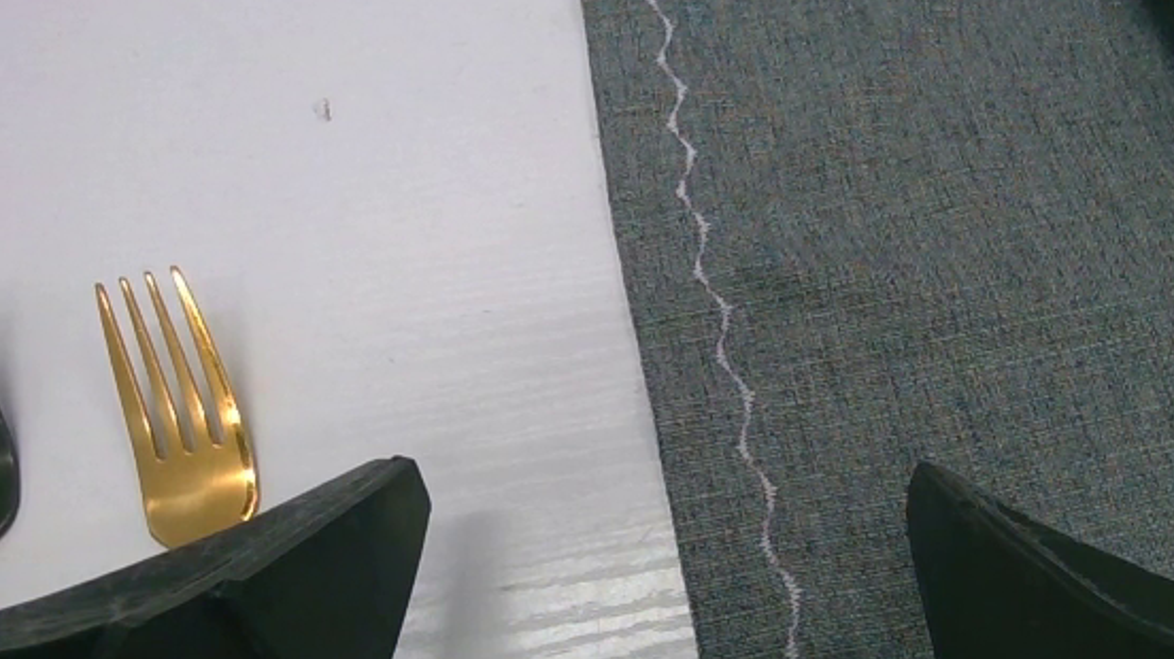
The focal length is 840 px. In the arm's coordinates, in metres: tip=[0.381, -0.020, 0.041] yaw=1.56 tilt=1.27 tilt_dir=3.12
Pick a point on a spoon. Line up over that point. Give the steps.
Spoon: at (9, 477)
Where the gripper would land: (664, 512)
Error right in the picture ≈ -0.140 m
Error up in the picture ≈ 0.005 m
Picture right, in the arm's axes = (cos(yaw), sin(yaw)) = (cos(1.56), sin(1.56)) = (0.011, 1.000)
Picture up, in the arm's axes = (-sin(yaw), cos(yaw)) = (-1.000, 0.011)
Move = error right * picture right + error up * picture up = -0.140 * (0.011, 1.000) + 0.005 * (-1.000, 0.011) = (-0.007, -0.140) m
Goal = tip + move = (0.381, -0.020) + (-0.007, -0.140) = (0.374, -0.160) m
Distance to move = sqrt((-0.007)^2 + (-0.140)^2) = 0.140 m
Lined up already (within 0.02 m)? 0.140 >= 0.02, so no
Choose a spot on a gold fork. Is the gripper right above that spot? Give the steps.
Gold fork: at (198, 472)
Where the gripper would land: (664, 512)
Error right in the picture ≈ -0.099 m
Error up in the picture ≈ 0.007 m
Picture right, in the arm's axes = (cos(yaw), sin(yaw)) = (cos(1.56), sin(1.56)) = (0.011, 1.000)
Picture up, in the arm's axes = (-sin(yaw), cos(yaw)) = (-1.000, 0.011)
Move = error right * picture right + error up * picture up = -0.099 * (0.011, 1.000) + 0.007 * (-1.000, 0.011) = (-0.008, -0.099) m
Goal = tip + move = (0.381, -0.020) + (-0.008, -0.099) = (0.373, -0.119) m
Distance to move = sqrt((-0.008)^2 + (-0.099)^2) = 0.099 m
Lined up (within 0.02 m)? 0.099 >= 0.02, so no
